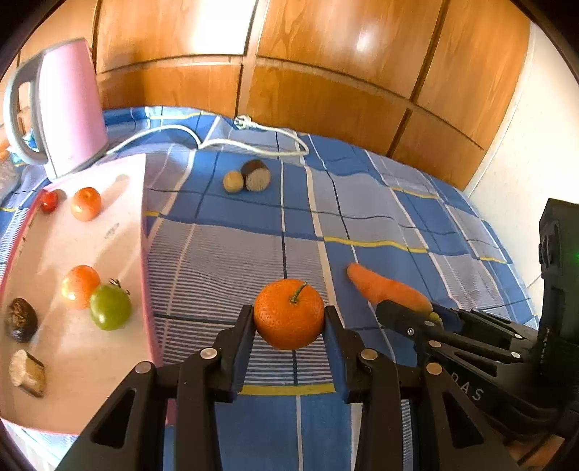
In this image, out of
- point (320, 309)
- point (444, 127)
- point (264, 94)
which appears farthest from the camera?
point (444, 127)

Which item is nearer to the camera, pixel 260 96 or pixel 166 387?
pixel 166 387

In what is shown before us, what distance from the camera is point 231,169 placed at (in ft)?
0.925

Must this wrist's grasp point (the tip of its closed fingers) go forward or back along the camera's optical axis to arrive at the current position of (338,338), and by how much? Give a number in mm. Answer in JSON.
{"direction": "back", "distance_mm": 44}

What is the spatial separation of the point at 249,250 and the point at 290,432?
0.157m

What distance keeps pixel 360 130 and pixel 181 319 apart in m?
0.517

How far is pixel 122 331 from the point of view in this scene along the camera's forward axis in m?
0.122

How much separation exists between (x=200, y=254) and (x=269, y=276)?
0.213 feet

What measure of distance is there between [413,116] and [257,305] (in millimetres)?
573

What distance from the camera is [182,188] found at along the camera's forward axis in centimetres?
24.5

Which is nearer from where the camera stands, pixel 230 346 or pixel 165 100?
pixel 230 346

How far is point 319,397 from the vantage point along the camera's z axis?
12.9 cm

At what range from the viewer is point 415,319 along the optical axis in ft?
0.388

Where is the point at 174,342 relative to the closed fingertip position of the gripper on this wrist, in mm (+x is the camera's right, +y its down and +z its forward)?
(-79, 28, 2)

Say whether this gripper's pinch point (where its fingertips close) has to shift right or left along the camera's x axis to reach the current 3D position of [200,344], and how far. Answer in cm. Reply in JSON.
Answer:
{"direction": "left", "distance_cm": 6.1}

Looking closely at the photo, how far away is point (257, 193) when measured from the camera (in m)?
0.270

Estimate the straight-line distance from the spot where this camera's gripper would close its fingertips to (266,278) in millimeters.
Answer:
64

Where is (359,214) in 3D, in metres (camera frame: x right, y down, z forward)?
(0.096, -0.051, 0.287)

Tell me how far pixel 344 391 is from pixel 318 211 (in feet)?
0.761

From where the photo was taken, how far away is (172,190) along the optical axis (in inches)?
9.42

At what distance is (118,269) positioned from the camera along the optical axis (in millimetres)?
153

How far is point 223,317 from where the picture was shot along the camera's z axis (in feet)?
0.513

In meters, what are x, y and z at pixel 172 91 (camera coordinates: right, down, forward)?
(-0.242, -0.340, 0.331)

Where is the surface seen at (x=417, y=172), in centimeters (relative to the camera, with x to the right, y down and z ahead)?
(33.2, -20.4, 47.5)

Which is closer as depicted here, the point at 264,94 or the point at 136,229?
the point at 136,229

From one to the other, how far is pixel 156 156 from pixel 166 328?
0.829 feet

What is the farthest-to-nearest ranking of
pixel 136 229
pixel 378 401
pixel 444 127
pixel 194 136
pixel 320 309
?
pixel 444 127 > pixel 194 136 > pixel 136 229 > pixel 320 309 > pixel 378 401
